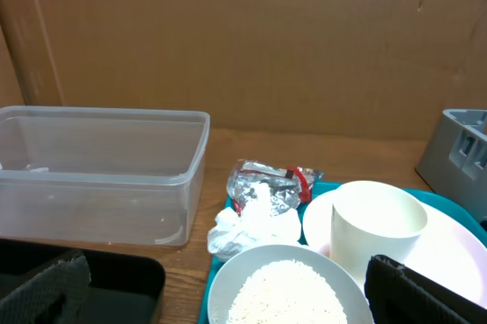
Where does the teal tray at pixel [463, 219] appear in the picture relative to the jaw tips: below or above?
Above

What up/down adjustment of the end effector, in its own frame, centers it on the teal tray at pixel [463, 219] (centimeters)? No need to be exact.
15 cm down

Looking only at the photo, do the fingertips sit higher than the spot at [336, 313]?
Yep

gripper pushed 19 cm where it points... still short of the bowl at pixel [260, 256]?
Nope

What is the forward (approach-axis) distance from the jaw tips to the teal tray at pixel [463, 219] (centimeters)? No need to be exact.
22 cm

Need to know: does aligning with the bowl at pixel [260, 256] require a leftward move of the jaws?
Nope

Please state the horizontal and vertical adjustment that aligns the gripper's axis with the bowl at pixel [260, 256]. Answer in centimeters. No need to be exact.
3 cm right, 12 cm down

